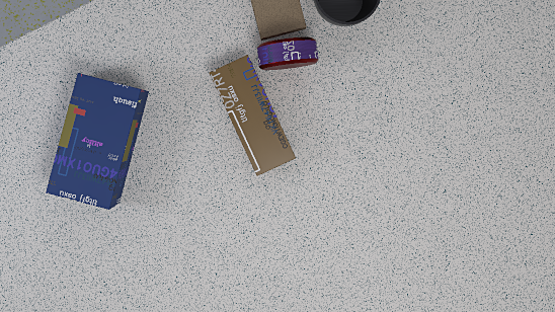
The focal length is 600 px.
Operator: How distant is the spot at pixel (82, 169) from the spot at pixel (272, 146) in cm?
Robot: 27
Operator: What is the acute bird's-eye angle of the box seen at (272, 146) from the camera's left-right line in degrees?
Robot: 65
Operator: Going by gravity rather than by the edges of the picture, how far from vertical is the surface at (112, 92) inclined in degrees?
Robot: 90
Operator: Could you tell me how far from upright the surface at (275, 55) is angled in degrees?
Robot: 64
